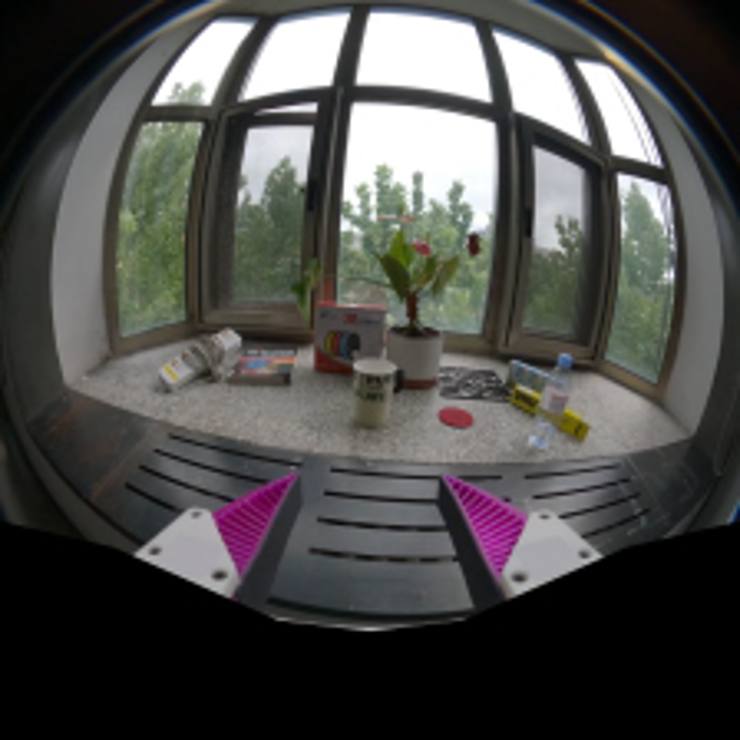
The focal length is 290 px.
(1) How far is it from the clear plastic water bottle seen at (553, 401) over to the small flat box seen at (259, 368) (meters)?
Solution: 0.783 m
